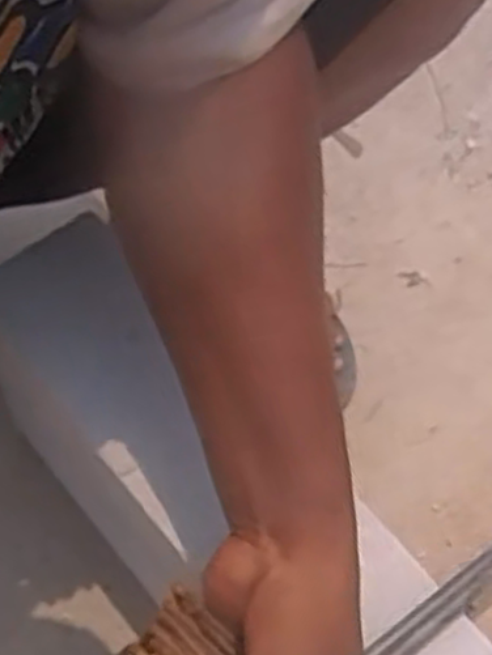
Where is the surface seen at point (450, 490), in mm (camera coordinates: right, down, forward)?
(167, 135, 796)

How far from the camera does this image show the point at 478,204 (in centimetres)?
96.8

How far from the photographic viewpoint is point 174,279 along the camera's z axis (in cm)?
42.0

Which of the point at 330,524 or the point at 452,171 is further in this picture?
the point at 452,171

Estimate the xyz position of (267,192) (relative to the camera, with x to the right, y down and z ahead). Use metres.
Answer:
(0.008, -0.054, 0.408)

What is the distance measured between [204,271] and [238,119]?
6.1 centimetres

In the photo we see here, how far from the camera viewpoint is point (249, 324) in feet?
1.34

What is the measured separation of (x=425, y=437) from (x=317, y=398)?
0.43m

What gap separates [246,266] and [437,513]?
1.480ft

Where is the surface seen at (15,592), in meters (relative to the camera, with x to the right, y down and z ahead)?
(-0.180, 0.207, 0.729)

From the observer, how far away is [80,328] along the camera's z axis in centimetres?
59.2

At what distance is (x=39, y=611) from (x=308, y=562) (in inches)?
14.73

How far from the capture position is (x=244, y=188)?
404mm

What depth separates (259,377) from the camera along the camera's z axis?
412 mm

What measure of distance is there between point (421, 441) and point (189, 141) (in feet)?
1.60

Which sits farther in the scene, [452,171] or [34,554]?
[452,171]

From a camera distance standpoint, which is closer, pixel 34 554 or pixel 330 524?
pixel 330 524

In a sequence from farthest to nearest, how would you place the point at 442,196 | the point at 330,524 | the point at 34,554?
the point at 442,196, the point at 34,554, the point at 330,524

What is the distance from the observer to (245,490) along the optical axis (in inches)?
16.94

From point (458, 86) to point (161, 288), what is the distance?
2.259ft

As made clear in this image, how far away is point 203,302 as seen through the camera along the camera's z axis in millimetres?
413

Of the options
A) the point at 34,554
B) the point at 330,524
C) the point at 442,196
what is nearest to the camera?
the point at 330,524

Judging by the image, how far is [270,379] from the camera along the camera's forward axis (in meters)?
0.41
